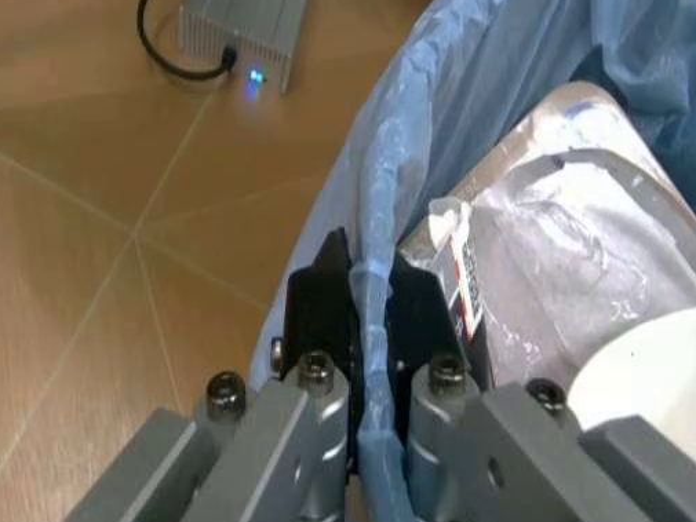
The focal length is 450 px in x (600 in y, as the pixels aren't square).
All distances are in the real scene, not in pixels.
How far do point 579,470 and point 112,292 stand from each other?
1.330ft

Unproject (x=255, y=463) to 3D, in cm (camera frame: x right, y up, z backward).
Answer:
(-1.5, -2.4, -7.0)

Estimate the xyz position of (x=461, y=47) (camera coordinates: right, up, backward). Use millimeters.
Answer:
(36, 51, -144)

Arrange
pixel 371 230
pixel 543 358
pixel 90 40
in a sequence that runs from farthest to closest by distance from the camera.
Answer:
pixel 90 40 → pixel 543 358 → pixel 371 230

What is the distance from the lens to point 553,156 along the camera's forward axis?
0.170 meters

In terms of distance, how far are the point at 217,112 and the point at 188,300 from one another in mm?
185

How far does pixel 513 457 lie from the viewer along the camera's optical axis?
7.4 centimetres

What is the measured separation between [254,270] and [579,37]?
1.106 feet

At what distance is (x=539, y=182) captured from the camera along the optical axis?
16.9 cm

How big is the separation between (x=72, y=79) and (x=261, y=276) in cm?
26.3

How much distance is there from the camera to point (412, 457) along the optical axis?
0.094 metres

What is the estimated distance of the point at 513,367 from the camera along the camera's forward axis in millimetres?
161

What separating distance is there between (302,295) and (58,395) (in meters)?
0.330

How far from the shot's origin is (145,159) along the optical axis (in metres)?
0.453

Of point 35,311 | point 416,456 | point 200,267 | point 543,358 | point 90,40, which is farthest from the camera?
point 90,40

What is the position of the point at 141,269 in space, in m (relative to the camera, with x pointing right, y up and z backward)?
(-0.194, -0.006, -0.407)

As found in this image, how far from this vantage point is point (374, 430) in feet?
0.323

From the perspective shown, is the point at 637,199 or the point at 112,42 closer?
the point at 637,199

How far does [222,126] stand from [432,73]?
0.412 metres

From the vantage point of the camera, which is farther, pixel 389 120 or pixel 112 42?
pixel 112 42

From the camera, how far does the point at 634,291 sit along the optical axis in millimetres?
163

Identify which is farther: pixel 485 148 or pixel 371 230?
pixel 485 148

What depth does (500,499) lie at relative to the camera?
0.254 feet
